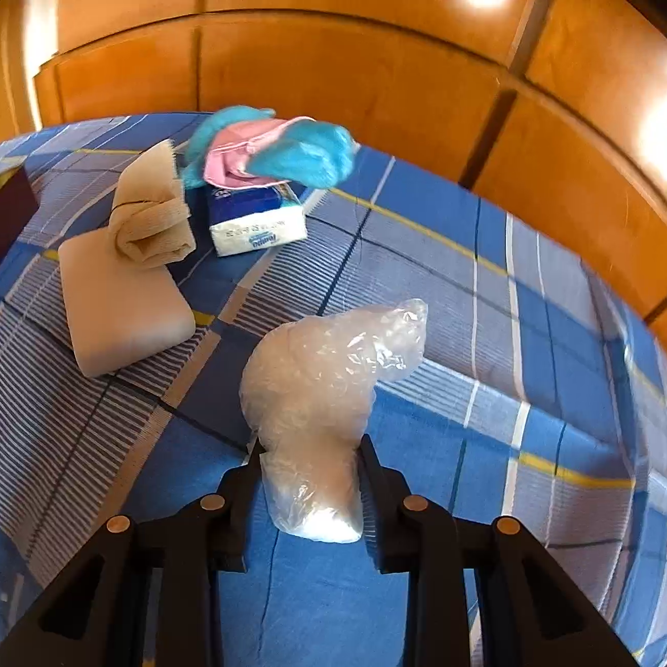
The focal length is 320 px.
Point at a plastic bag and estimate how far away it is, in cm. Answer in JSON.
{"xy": [309, 378], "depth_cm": 9.5}
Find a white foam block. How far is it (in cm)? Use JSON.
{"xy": [127, 311], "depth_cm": 11.9}
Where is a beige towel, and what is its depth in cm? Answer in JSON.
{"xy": [150, 230], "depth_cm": 12.1}
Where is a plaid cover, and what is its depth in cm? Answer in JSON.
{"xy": [543, 408], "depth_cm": 16.1}
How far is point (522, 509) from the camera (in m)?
0.127
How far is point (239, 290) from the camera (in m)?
0.158
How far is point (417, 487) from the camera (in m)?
0.127
